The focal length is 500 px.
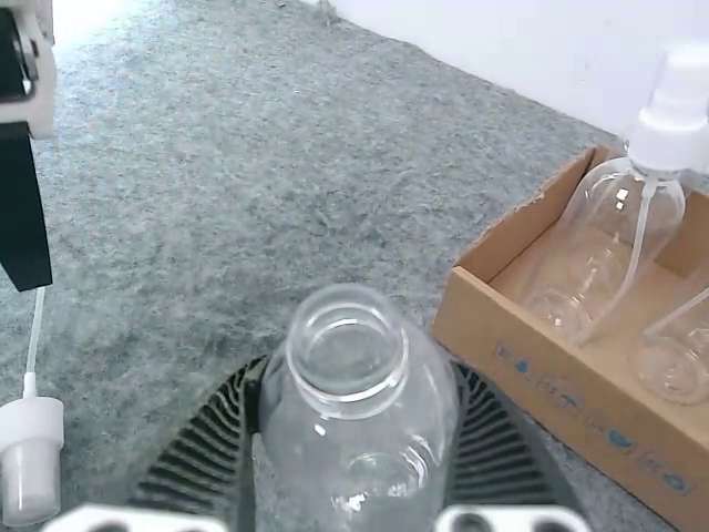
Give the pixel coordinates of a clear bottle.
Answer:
[345,344]

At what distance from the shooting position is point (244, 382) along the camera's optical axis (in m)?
0.117

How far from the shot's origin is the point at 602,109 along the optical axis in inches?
16.50

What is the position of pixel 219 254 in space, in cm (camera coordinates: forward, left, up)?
(28.2, 8.2, 0.7)

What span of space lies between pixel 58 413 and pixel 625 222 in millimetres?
244

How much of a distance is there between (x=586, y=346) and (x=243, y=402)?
0.696 ft

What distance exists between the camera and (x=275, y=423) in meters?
0.116

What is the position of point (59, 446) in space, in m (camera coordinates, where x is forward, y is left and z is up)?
(0.195, 0.119, -0.070)

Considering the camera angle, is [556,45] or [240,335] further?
[556,45]

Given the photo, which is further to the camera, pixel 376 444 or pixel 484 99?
pixel 484 99

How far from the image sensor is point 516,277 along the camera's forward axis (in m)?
0.294

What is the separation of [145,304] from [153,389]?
0.050 meters

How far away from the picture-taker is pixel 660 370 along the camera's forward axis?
25.9cm

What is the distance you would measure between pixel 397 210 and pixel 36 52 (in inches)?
8.60

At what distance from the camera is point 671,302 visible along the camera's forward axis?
292mm

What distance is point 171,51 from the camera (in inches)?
17.22

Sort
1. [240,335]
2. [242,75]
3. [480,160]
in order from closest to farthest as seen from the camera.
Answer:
1. [240,335]
2. [480,160]
3. [242,75]

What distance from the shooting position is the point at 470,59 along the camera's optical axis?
1.531 feet
